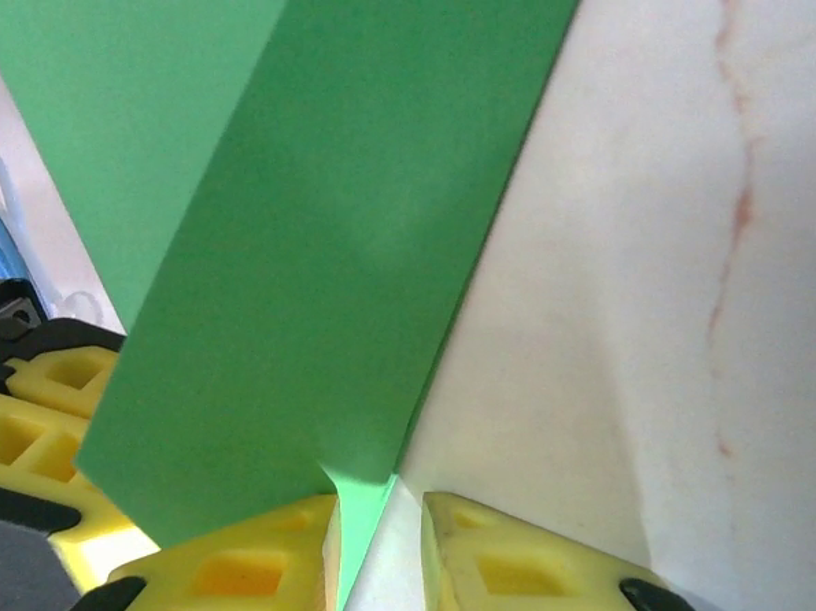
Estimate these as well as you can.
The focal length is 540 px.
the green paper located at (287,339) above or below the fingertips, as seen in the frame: above
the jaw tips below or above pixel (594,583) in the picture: above
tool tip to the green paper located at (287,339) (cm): 3.8
